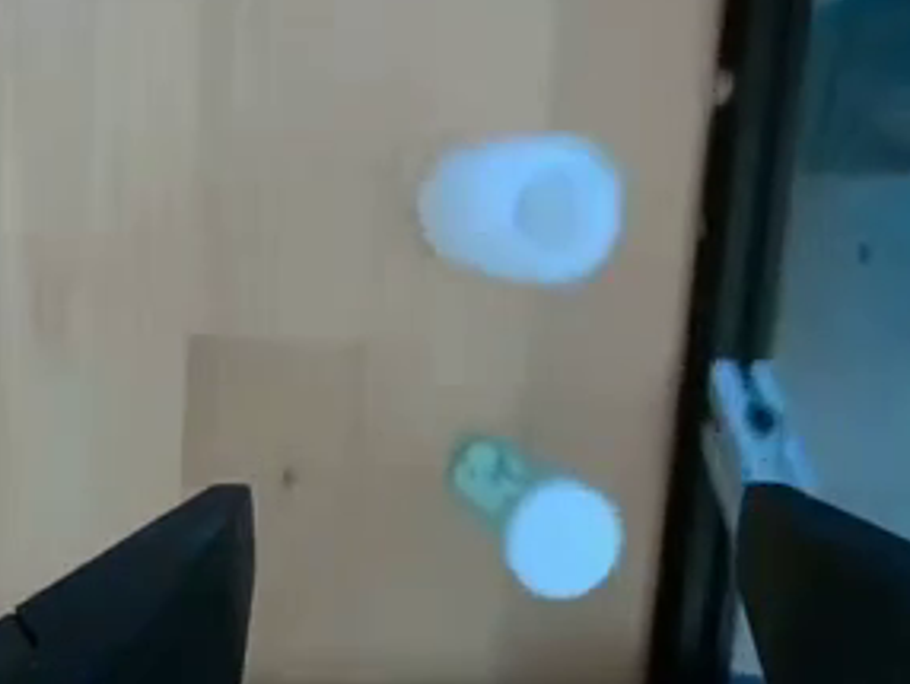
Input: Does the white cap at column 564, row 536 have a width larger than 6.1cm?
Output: no
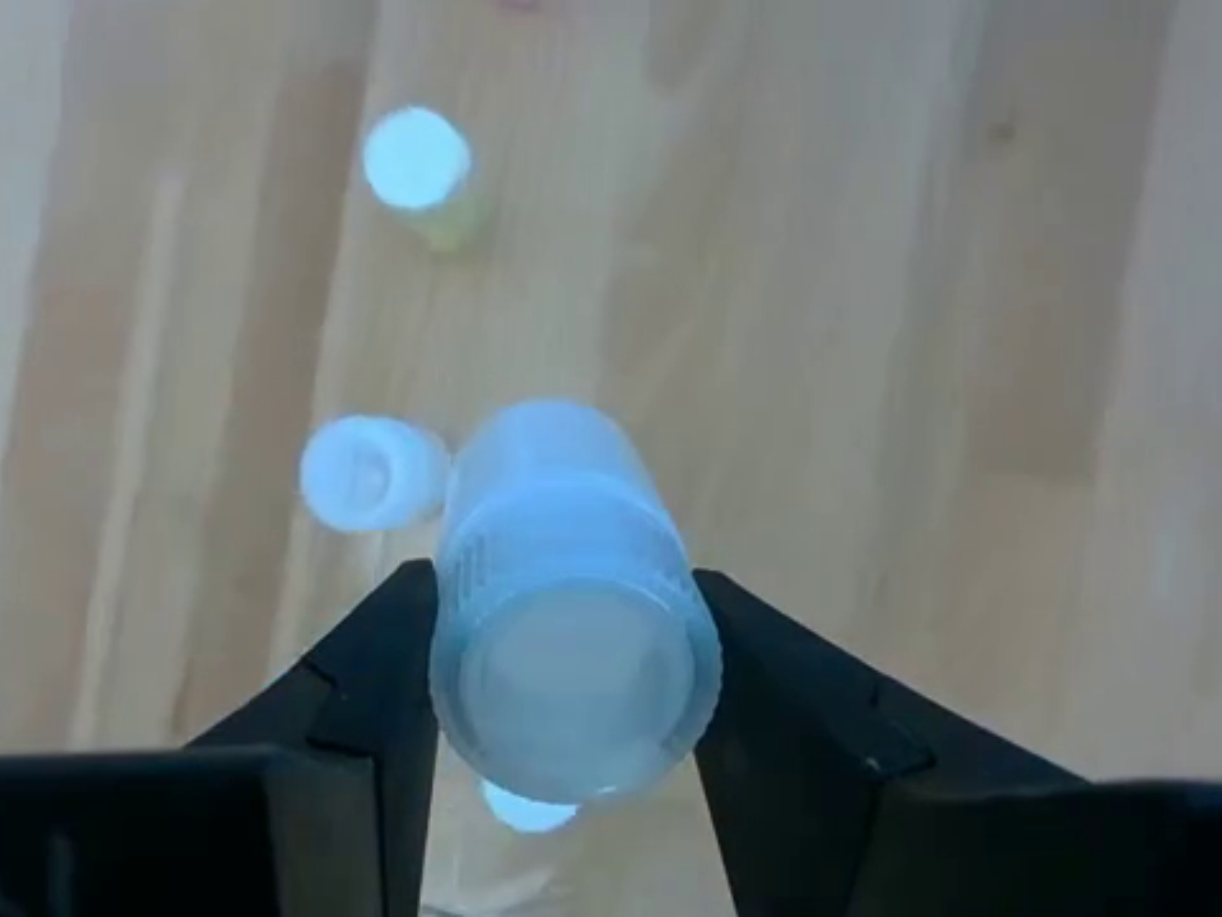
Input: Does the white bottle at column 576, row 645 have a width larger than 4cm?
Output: no
